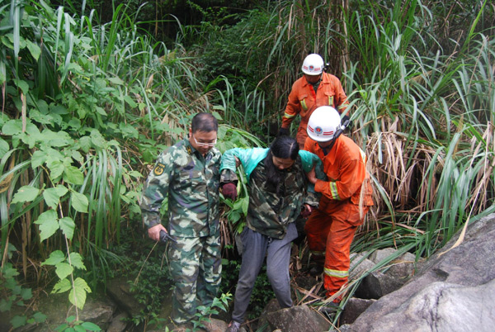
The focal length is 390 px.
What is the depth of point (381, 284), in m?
2.959
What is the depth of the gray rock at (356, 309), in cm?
276.6
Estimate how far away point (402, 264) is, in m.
3.084
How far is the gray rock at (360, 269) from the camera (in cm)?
325.0
